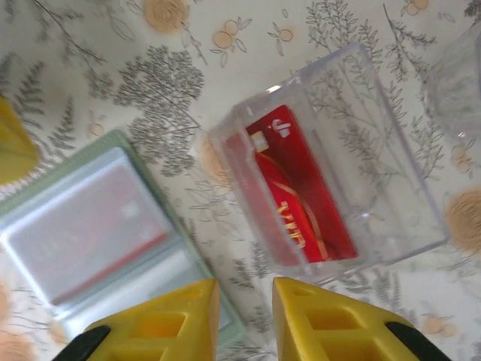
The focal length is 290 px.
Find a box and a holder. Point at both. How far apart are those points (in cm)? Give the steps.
Box: pixel (390, 180), depth ≈ 19.7 cm
Holder: pixel (98, 241), depth ≈ 18.2 cm
Offset across the image ≈ 19.4 cm
Depth offset = 19.7 - 18.2 = 1.5 cm
Total distance = sqrt(offset across the image^2 + depth offset^2) = sqrt(19.4^2 + 1.5^2) = 19.5 cm
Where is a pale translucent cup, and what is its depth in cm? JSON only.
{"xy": [458, 83], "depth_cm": 16.4}
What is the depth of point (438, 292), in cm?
19.9
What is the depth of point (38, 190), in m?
0.189
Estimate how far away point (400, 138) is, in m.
0.197
